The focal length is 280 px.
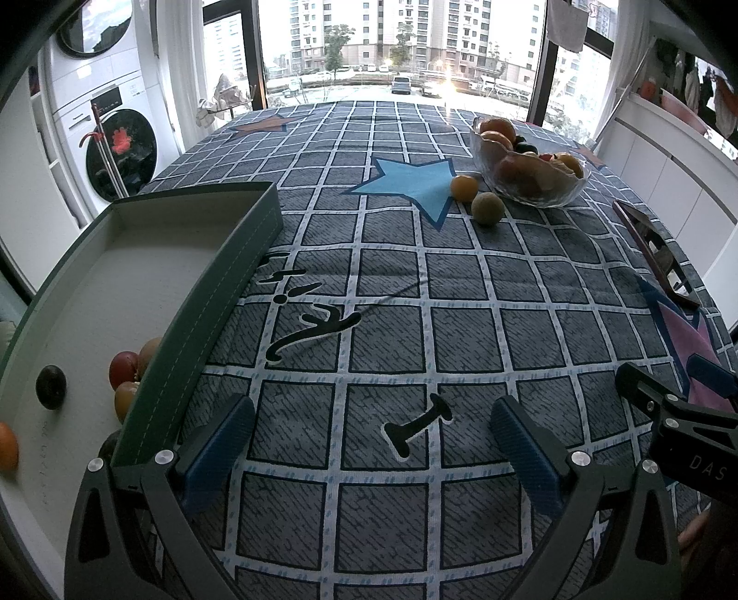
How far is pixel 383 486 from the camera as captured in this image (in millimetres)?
93

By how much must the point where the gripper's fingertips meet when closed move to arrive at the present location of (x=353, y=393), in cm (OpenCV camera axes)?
(-0.8, -0.2, -1.4)

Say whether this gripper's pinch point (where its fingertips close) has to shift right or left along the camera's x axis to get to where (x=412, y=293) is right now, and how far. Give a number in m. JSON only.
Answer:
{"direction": "right", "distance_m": 0.021}

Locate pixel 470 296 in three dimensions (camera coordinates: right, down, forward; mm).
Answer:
(53, -10, 149)

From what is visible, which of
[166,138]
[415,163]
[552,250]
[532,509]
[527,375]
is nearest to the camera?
[532,509]

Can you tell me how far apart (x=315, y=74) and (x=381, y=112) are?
71.19 inches

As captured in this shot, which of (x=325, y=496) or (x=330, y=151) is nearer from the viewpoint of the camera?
(x=325, y=496)

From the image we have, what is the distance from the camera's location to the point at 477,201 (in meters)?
0.181

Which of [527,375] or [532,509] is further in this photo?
[527,375]

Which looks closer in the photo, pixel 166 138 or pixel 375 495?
pixel 375 495

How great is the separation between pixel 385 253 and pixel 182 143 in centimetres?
185.0

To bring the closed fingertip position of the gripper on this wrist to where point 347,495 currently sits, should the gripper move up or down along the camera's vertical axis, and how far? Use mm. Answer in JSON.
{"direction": "down", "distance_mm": 32}

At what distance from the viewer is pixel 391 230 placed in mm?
180

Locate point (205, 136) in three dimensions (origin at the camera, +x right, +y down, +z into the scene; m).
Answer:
(-0.973, -1.044, 1.203)

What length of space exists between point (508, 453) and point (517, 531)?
3.7cm

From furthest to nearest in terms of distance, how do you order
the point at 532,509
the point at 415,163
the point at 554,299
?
1. the point at 415,163
2. the point at 554,299
3. the point at 532,509

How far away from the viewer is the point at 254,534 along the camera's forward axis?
0.078 metres

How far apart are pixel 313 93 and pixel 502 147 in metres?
2.106

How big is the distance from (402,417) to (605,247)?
0.748 feet

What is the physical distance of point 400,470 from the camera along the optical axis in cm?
9.7

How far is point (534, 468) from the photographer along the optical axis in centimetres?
6.8

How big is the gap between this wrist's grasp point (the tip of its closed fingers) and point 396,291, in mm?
53

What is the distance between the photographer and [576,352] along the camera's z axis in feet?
0.416

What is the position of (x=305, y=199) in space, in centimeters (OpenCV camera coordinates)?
(-5.3, -9.2, 20.8)

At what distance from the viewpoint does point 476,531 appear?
80mm

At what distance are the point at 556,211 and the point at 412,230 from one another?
0.505ft

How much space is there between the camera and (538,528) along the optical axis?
3.01 inches
